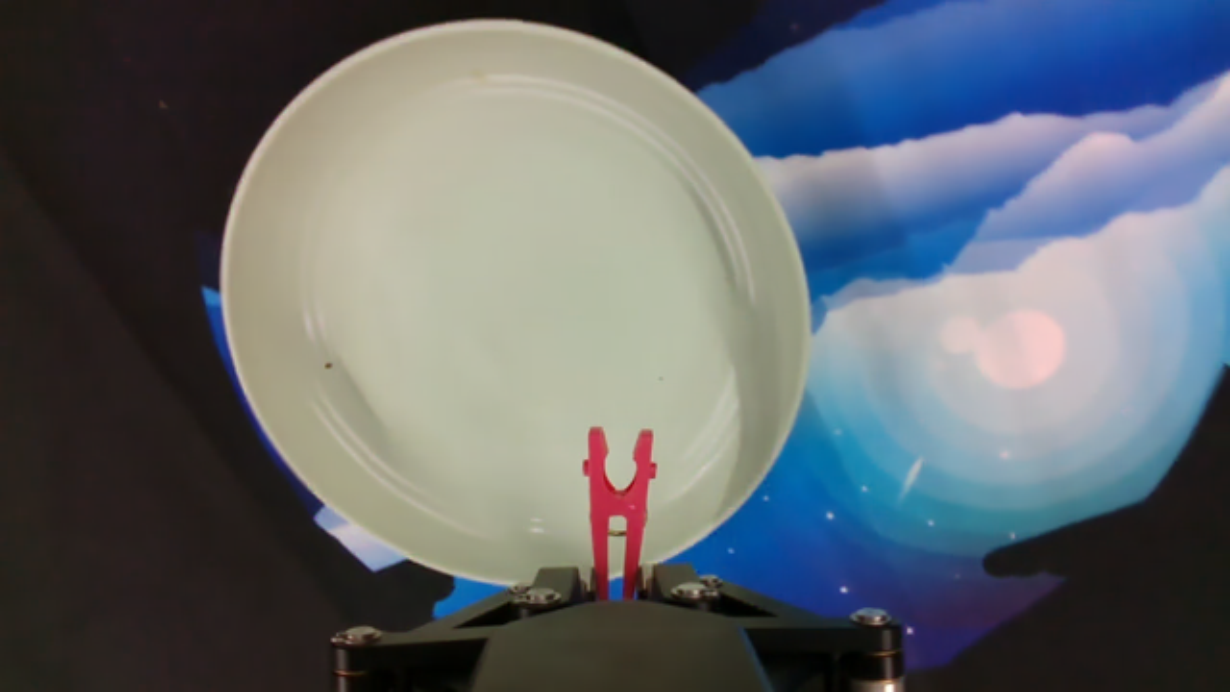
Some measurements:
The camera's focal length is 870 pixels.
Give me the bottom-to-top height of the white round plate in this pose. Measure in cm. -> 2.7 cm
